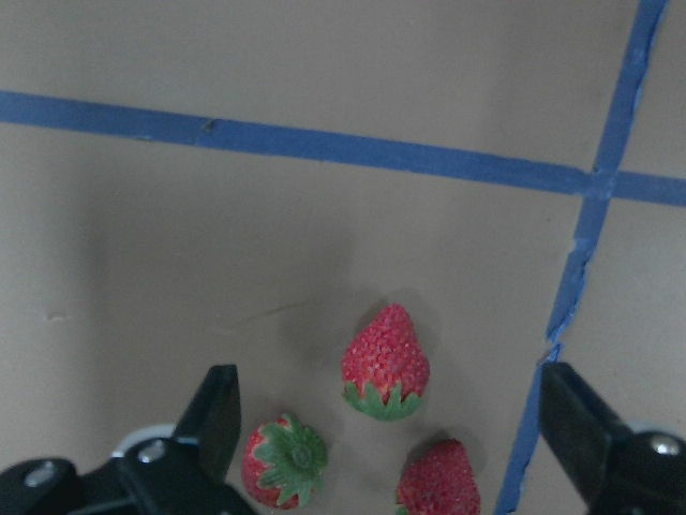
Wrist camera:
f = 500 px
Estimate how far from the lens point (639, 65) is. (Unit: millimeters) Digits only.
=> 168
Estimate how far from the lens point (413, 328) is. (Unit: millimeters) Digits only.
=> 178
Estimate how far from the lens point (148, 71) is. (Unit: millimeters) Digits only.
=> 158
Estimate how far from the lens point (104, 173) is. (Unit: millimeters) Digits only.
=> 166
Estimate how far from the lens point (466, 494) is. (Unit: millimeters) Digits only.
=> 189
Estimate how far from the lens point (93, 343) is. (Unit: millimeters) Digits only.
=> 184
